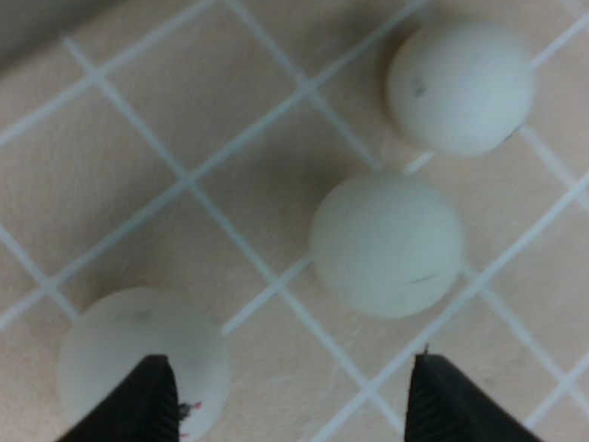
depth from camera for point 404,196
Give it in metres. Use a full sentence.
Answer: The camera depth at point 404,196 is 0.166 meters.
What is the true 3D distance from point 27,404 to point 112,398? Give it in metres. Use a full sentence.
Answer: The segment joining point 27,404 and point 112,398 has a length of 0.082 meters.
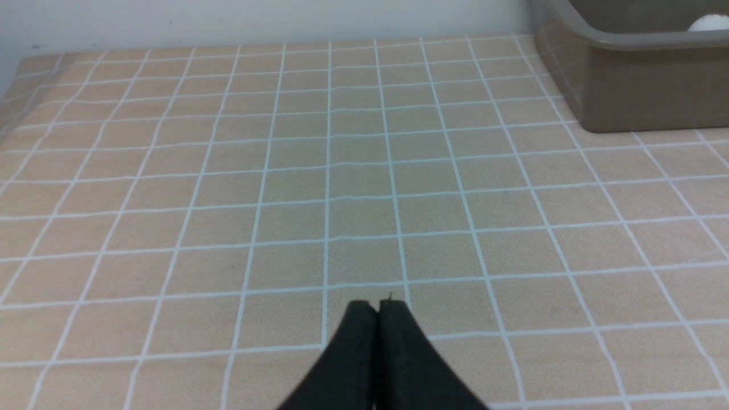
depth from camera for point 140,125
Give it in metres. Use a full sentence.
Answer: The camera depth at point 140,125 is 0.401 meters.
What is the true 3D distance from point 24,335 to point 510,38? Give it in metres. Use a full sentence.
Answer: The segment joining point 24,335 and point 510,38 has a length of 0.461 meters.
